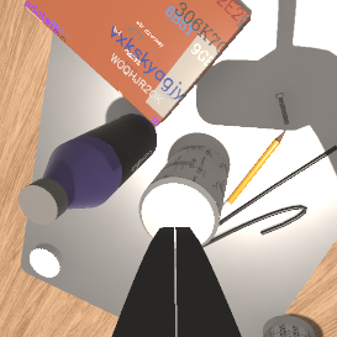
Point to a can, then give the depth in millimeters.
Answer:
(187, 194), 256 millimeters

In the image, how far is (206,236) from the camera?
0.871 feet

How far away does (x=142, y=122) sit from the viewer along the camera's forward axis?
13.46 inches

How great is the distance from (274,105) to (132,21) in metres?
0.166

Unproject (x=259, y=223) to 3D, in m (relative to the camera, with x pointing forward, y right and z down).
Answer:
(0.368, 0.112, 0.066)

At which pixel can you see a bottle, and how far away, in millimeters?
(89, 168), 233 millimeters

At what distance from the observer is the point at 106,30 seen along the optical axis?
29.5 centimetres

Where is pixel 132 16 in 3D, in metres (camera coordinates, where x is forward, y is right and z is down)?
(0.285, -0.033, -0.143)

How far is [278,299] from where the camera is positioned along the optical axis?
0.398m

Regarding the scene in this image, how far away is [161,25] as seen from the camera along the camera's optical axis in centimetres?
28.1

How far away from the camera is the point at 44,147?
41.0 cm

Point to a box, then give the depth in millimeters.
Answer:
(136, 14), 283 millimeters

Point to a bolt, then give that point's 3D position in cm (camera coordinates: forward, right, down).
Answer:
[283, 108], at (31.1, 11.8, -6.2)

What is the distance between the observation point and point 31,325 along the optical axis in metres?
0.552

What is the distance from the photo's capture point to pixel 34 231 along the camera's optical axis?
0.469 metres

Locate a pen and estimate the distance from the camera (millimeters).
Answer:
[253, 171], 339 millimeters
